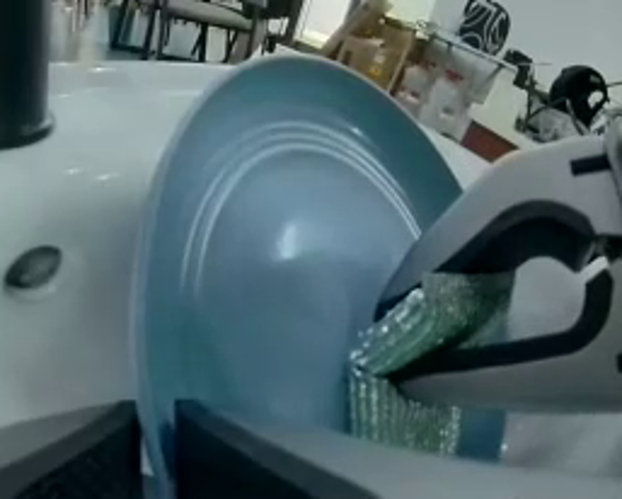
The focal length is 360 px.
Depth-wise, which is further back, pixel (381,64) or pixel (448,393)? pixel (381,64)
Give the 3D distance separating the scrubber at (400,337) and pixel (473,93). approximately 3.39 m
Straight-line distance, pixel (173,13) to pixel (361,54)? approximately 2.08 m
